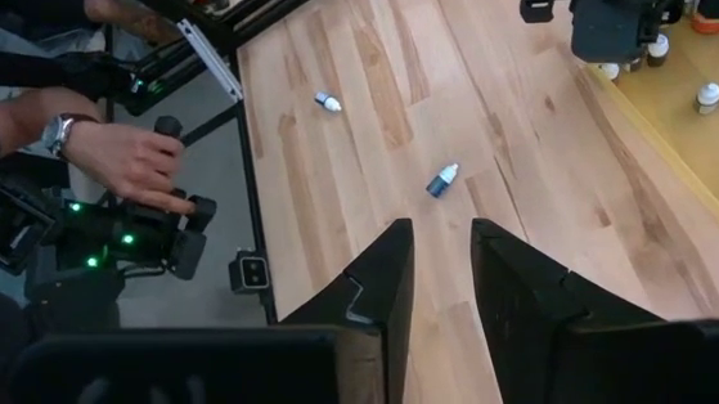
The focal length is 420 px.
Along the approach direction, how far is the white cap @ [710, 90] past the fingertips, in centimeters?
I'd say 29.6 cm.
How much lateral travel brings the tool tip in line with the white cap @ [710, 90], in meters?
0.272 m to the right or so.
